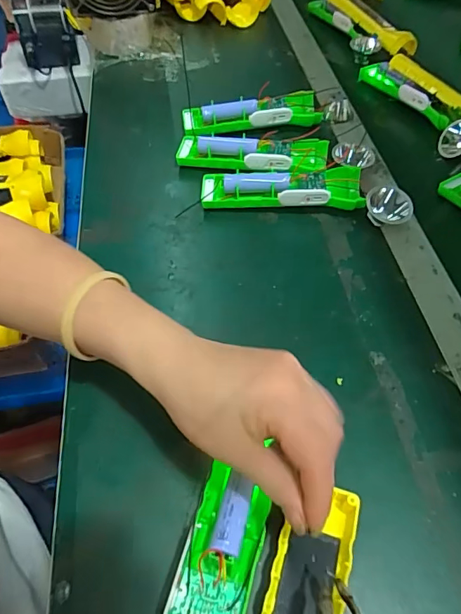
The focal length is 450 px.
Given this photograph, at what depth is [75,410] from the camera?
1.096ft

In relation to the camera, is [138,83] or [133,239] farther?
[138,83]

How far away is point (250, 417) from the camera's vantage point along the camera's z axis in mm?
228

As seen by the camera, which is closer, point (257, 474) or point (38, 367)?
point (257, 474)

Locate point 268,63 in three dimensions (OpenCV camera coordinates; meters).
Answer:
(0.055, -0.355, 0.636)

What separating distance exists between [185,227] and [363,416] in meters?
0.24

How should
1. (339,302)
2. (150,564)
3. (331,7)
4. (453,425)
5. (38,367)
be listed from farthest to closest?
(331,7) → (38,367) → (339,302) → (453,425) → (150,564)

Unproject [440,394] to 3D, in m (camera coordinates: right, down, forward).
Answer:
(0.161, 0.067, 0.349)

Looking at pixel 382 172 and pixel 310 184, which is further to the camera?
pixel 382 172

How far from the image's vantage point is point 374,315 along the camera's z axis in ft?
1.28

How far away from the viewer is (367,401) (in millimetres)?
342

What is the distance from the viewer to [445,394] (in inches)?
13.73

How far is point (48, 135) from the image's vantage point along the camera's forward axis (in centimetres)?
72.4

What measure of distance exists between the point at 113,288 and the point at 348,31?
2.031 ft

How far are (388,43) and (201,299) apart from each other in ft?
1.68

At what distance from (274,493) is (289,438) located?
1.41 inches

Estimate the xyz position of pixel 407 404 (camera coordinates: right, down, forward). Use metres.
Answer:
(0.133, 0.073, 0.343)

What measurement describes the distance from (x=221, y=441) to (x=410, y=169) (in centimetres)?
48.3

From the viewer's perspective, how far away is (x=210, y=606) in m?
0.25

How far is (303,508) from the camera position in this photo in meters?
0.23

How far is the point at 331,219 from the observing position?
45.4cm

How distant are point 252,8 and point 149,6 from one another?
0.18 meters

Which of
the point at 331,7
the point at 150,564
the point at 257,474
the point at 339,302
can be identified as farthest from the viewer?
the point at 331,7
